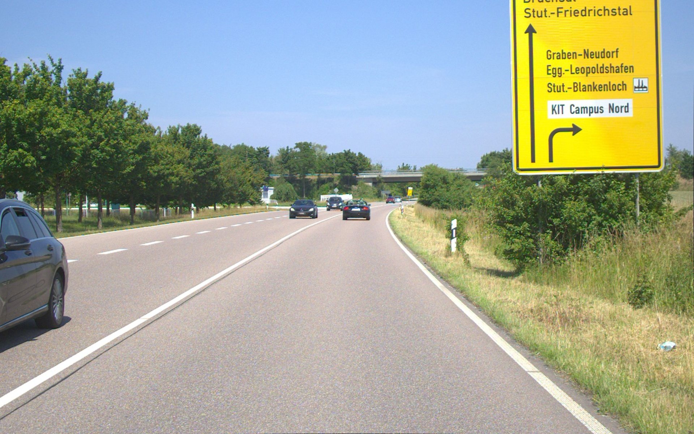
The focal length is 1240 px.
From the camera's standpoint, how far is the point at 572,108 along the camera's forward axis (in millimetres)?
22706

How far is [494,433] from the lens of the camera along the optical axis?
26.3 ft

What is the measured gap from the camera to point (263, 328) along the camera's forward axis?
14066 millimetres

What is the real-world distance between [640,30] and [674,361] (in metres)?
12.6

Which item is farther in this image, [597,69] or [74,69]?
[74,69]

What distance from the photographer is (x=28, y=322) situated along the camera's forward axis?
1232 cm

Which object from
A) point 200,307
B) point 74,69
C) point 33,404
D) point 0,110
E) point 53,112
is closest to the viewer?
point 33,404

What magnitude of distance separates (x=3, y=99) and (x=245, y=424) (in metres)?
47.2

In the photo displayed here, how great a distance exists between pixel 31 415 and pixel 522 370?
4427mm

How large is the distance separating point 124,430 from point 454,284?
13.6m

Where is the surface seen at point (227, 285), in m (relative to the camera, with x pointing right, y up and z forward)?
(-1.95, -1.20, 20.59)

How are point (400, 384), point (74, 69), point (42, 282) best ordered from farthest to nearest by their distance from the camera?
point (74, 69)
point (42, 282)
point (400, 384)

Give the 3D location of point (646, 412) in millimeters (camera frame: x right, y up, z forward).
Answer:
(2021, -1332, 8303)

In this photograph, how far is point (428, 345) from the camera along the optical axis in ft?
41.7

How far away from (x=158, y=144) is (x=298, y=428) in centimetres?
6804

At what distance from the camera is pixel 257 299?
1800 cm

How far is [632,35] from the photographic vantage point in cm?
2263

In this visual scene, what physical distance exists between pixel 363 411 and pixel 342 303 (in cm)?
860

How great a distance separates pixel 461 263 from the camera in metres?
25.9

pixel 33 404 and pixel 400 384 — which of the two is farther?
pixel 400 384

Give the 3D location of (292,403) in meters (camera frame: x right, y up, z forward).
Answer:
(-0.38, -1.39, 9.09)

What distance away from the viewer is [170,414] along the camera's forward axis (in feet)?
27.7

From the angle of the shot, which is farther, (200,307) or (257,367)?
(200,307)
